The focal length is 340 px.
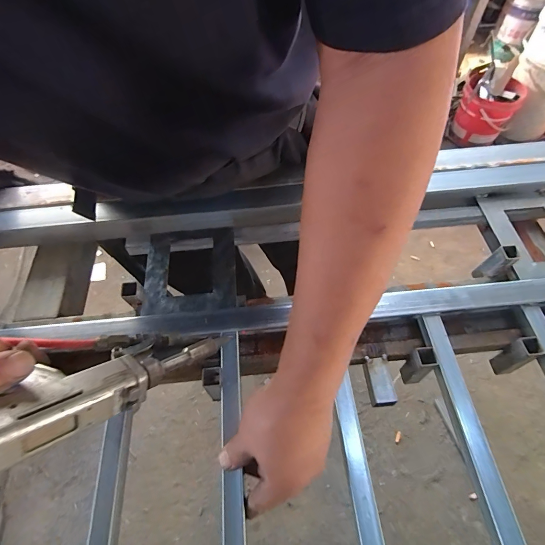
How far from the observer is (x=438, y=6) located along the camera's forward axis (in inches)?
6.74

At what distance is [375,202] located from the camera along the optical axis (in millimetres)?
214

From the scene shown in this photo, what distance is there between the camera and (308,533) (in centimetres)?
94.3

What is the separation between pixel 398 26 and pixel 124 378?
302 millimetres

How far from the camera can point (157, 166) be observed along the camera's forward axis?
299 mm

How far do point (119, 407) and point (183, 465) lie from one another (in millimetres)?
896

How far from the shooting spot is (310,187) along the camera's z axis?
0.25m

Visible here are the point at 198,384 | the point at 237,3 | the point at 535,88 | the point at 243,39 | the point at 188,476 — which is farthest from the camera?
the point at 535,88

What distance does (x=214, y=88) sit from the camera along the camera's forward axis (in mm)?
230

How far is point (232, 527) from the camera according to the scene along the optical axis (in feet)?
0.99

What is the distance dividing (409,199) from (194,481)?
1.07 metres

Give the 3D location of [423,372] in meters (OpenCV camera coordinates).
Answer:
(0.172, 0.114, 0.387)

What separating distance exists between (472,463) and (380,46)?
1.201 ft

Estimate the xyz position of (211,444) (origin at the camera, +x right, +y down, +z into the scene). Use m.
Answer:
(-0.189, 0.537, 1.056)

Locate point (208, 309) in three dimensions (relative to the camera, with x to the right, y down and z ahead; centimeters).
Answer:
(-8.0, 4.5, 42.0)

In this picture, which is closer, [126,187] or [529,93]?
[126,187]

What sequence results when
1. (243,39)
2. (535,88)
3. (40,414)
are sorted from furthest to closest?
(535,88) → (40,414) → (243,39)

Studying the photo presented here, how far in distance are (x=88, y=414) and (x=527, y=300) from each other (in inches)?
18.67

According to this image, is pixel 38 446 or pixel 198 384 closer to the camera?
pixel 38 446

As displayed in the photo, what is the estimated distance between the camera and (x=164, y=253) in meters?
0.47

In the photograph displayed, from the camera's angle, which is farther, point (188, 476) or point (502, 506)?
point (188, 476)

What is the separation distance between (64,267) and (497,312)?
597mm

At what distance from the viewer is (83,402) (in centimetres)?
24.6
